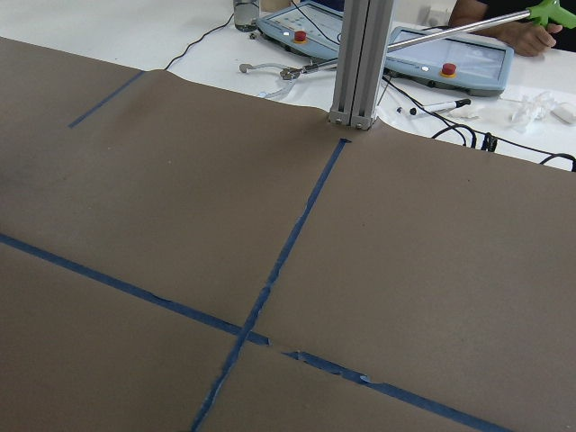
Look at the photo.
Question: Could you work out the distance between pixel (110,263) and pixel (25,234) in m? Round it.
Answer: Approximately 0.12 metres

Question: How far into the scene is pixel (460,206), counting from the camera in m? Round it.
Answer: Approximately 0.54 metres

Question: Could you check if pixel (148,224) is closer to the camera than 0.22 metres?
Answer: No

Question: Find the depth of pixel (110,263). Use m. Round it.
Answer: Approximately 0.46 metres

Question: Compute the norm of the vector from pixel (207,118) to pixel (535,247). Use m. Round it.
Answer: Approximately 0.49 metres

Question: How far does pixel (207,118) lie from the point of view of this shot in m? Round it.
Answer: Approximately 0.66 metres

